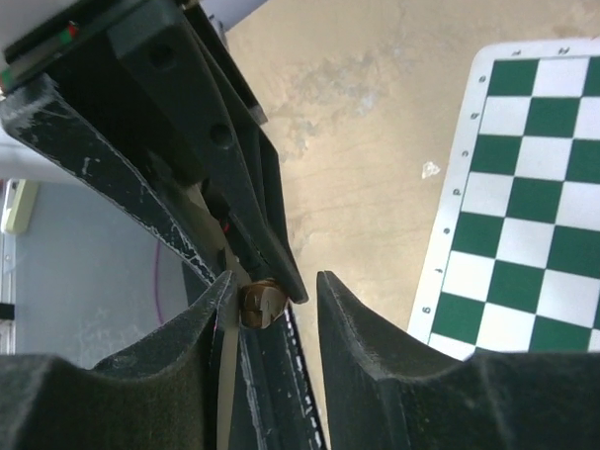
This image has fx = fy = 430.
Query: Can you tell how far the spot at pixel (266, 344) is from the camera?
(A) 0.243 meters
(B) 0.448 meters
Result: B
Query: Which object, the spot at pixel (310, 324) or the spot at pixel (174, 22), has more distance to the camera?
(A) the spot at pixel (310, 324)
(B) the spot at pixel (174, 22)
Result: A
Query: How far from the camera would you say the spot at pixel (121, 93) is?
(A) 0.083 meters
(B) 0.146 meters
(C) 0.449 meters
(D) 0.256 meters
Result: B
Query: I'd like the distance from the camera to the spot at pixel (155, 174).
(A) 0.099 meters
(B) 0.162 meters
(C) 0.061 meters
Result: B
Query: Is the spot at pixel (343, 137) farther from the camera than the spot at pixel (1, 261), or is it the other way around?
(A) the spot at pixel (1, 261)
(B) the spot at pixel (343, 137)
Result: A
